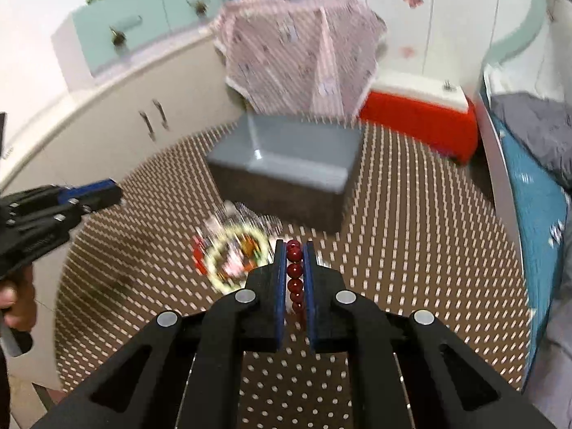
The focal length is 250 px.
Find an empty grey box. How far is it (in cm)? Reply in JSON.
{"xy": [290, 167], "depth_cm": 31.6}
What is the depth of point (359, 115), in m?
1.337
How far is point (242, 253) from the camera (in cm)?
22.9
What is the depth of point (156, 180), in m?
0.326
